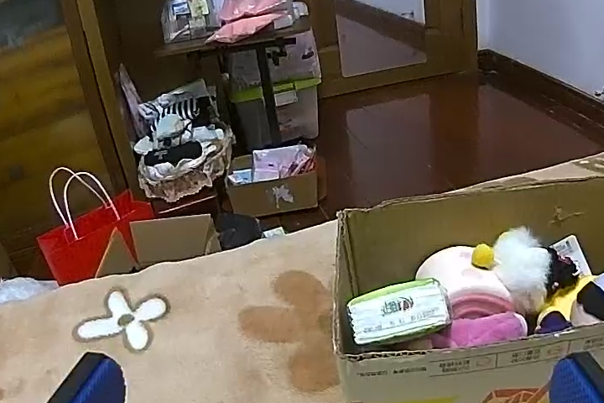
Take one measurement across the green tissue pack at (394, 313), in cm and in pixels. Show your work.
Actual size: about 5.4 cm
Edge pixels: (349, 324), (446, 302)
Size in pixels = sqrt((446 - 349)^2 + (324 - 302)^2) = 99 px
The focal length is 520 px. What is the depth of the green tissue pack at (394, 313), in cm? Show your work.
Depth = focal length * actual size / size in pixels = 520 * 5.4 / 99 = 28.4 cm
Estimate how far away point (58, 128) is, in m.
1.288
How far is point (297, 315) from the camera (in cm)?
43.9
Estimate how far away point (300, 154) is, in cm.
139.9
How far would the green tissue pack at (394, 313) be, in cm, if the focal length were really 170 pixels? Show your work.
Depth = focal length * actual size / size in pixels = 170 * 5.4 / 99 = 9.3 cm
